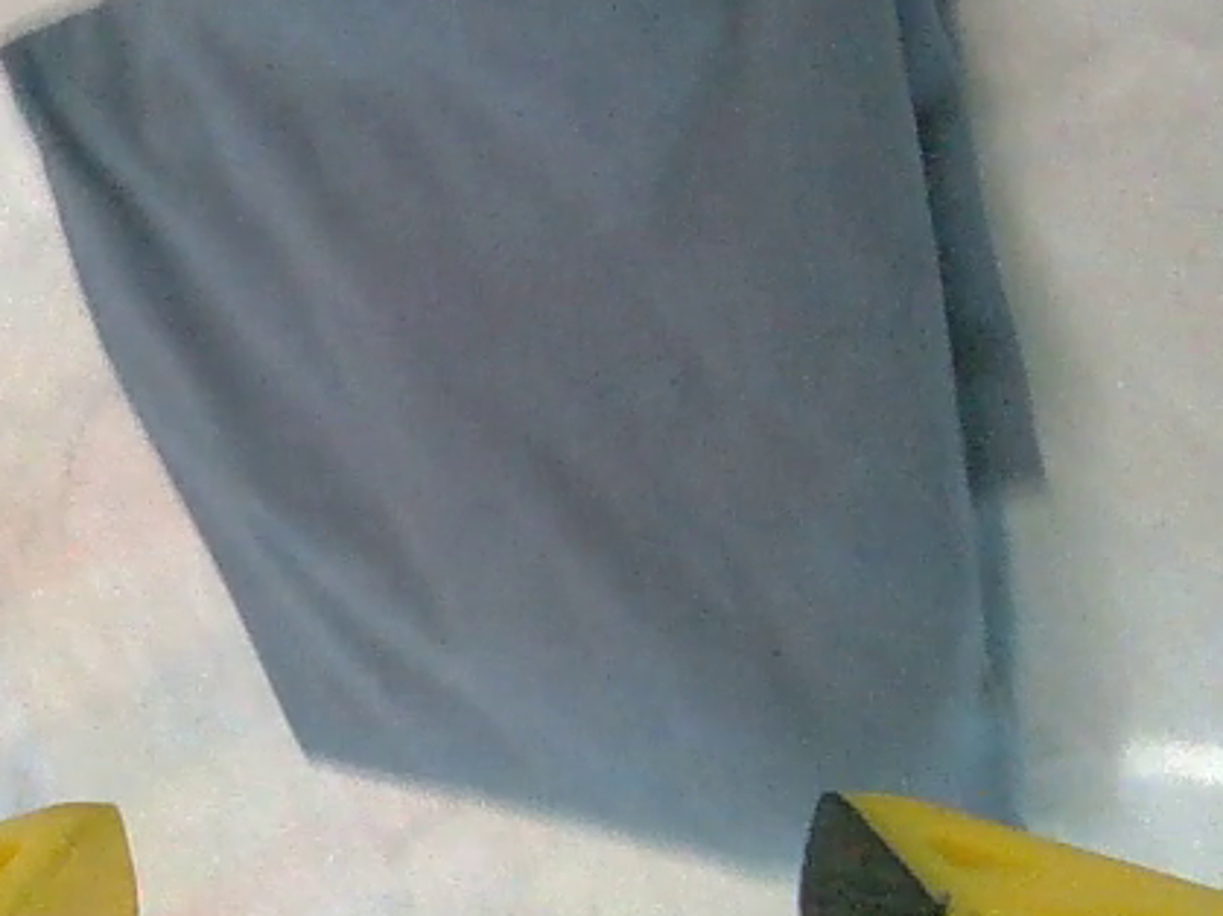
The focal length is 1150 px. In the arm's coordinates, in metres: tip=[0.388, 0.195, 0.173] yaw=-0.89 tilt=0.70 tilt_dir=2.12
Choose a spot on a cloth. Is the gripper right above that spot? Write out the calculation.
Cloth: at (494, 202)
Where the gripper would land: (1035, 364)
Offset right in the picture ≈ -0.101 m
Offset up in the picture ≈ 0.023 m
Picture right, in the arm's axes = (cos(yaw), sin(yaw)) = (cos(-0.89), sin(-0.89)) = (0.629, -0.777)
Picture up, in the arm's axes = (-sin(yaw), cos(yaw)) = (0.777, 0.629)
Move = offset right · picture right + offset up · picture up = -0.101 · (0.629, -0.777) + 0.023 · (0.777, 0.629) = (-0.046, 0.093) m
Goal = tip + move = (0.388, 0.195) + (-0.046, 0.093) = (0.342, 0.288) m
Length of the move = √((-0.046)² + 0.093²) = 0.104 m
Lined up (within 0.02 m)? 0.104 ≥ 0.02, so no
